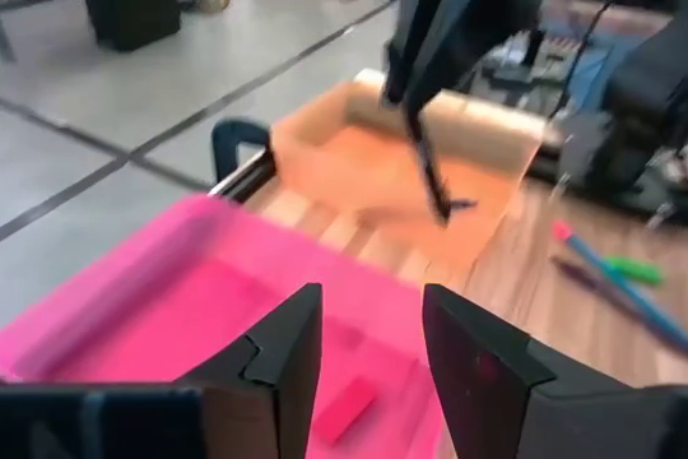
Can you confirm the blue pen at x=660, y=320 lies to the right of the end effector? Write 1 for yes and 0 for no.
1

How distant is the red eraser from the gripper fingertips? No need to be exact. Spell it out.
Twenty centimetres.

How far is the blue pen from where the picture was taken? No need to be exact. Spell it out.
Thirty-six centimetres.

